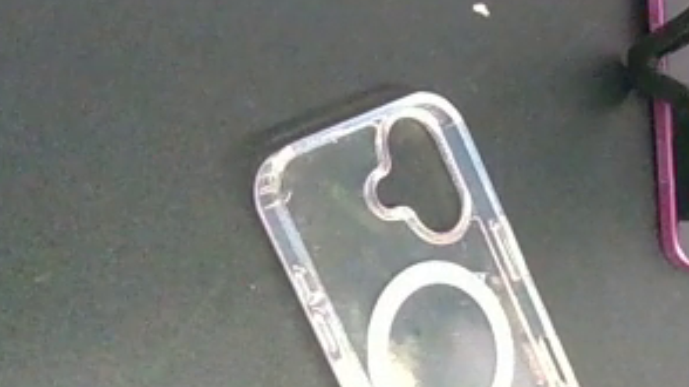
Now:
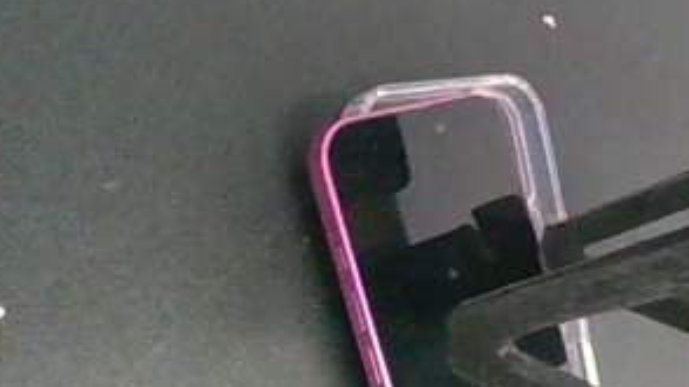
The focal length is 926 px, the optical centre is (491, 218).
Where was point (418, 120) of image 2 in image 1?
[345, 154]
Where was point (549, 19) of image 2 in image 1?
[480, 8]
